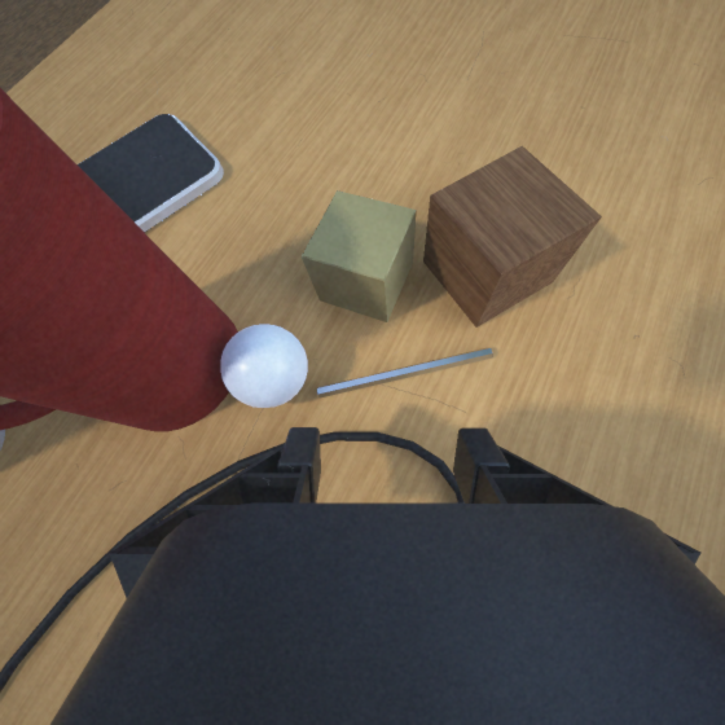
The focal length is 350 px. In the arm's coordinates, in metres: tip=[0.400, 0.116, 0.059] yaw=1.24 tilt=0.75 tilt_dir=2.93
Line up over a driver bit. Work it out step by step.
Driver bit: pixel (404, 372)
Where the gripper would land if lowered straight down: (390, 458)
Gap right in the image ~ 0.008 m
Gap up in the image ~ 0.036 m
Image right, in the arm's axes = (cos(yaw), sin(yaw)) = (cos(1.24), sin(1.24)) = (0.325, 0.946)
Image up, in the arm's axes = (-sin(yaw), cos(yaw)) = (-0.946, 0.325)
Move = gap right * image right + gap up * image up = 0.008 * (0.325, 0.946) + 0.036 * (-0.946, 0.325) = (-0.031, 0.019) m
Goal = tip + move = (0.400, 0.116) + (-0.031, 0.019) = (0.369, 0.135) m
Length of the move = sqrt((-0.031)**2 + 0.019**2) = 0.036 m
Lined up before the move (within 0.02 m)? 0.036 >= 0.02, so no
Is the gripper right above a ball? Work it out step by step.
Ball: pixel (263, 365)
Where the gripper would land if lowered straight down: (390, 458)
Gap right in the image ~ -0.046 m
Gap up in the image ~ 0.031 m
Image right, in the arm's axes = (cos(yaw), sin(yaw)) = (cos(1.24), sin(1.24)) = (0.325, 0.946)
Image up, in the arm's axes = (-sin(yaw), cos(yaw)) = (-0.946, 0.325)
Move = gap right * image right + gap up * image up = -0.046 * (0.325, 0.946) + 0.031 * (-0.946, 0.325) = (-0.044, -0.033) m
Goal = tip + move = (0.400, 0.116) + (-0.044, -0.033) = (0.356, 0.083) m
Length of the move = sqrt((-0.044)**2 + (-0.033)**2) = 0.055 m
Lined up (within 0.02 m)? 0.055 >= 0.02, so no
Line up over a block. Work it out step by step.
Block: pixel (361, 254)
Where the gripper would land if lowered straight down: (390, 458)
Gap right in the image ~ -0.008 m
Gap up in the image ~ 0.076 m
Image right, in the arm's axes = (cos(yaw), sin(yaw)) = (cos(1.24), sin(1.24)) = (0.325, 0.946)
Image up, in the arm's axes = (-sin(yaw), cos(yaw)) = (-0.946, 0.325)
Move = gap right * image right + gap up * image up = -0.008 * (0.325, 0.946) + 0.076 * (-0.946, 0.325) = (-0.074, 0.017) m
Goal = tip + move = (0.400, 0.116) + (-0.074, 0.017) = (0.326, 0.133) m
Length of the move = sqrt((-0.074)**2 + 0.017**2) = 0.076 m
Lined up before the move (within 0.02 m)? 0.076 >= 0.02, so no
